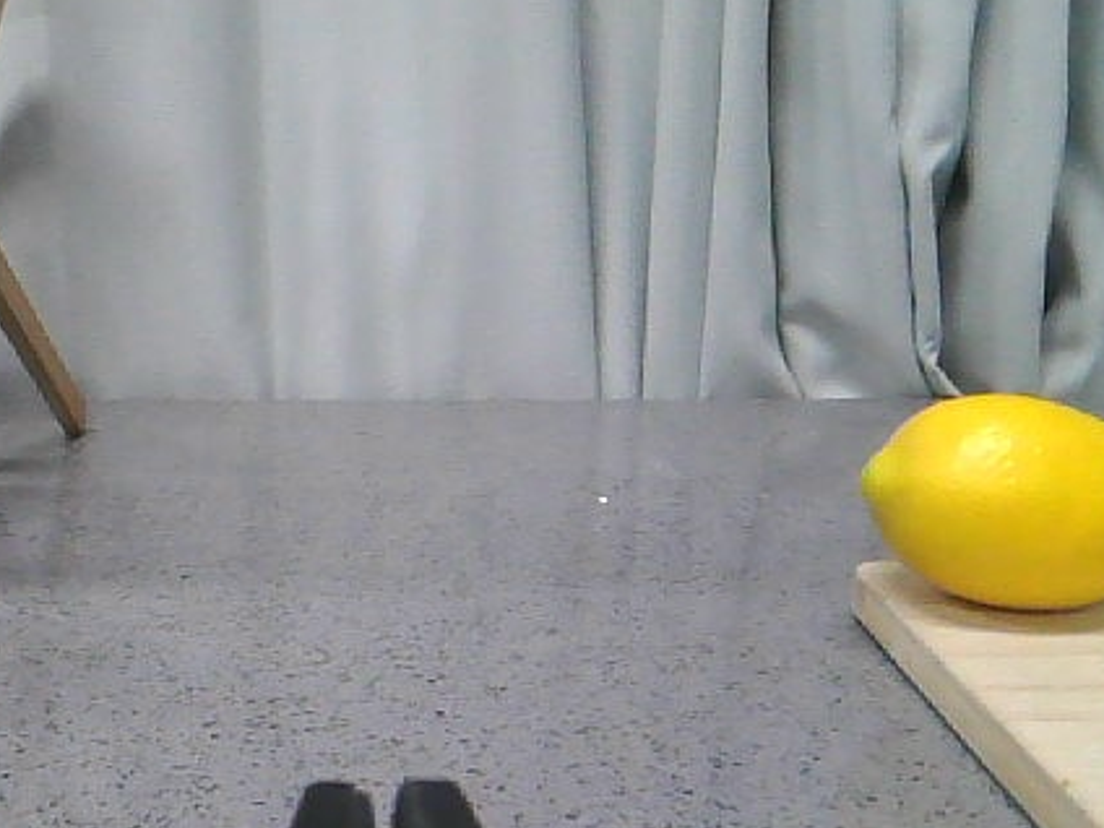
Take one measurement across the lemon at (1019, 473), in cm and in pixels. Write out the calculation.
True size ≈ 6.4 cm
Edges: (1019, 394), (1019, 610)
Apparent size = 610 - 394 = 216 px
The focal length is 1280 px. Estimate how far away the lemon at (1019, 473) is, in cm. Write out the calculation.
Distance = focal length · true size / apparent size = 1280 · 6.4 / 216 = 37.9 cm
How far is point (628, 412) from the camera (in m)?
0.730
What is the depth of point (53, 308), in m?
0.759
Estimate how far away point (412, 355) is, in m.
0.771
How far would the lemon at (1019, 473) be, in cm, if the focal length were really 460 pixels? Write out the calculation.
Distance = focal length · true size / apparent size = 460 · 6.4 / 216 = 13.6 cm
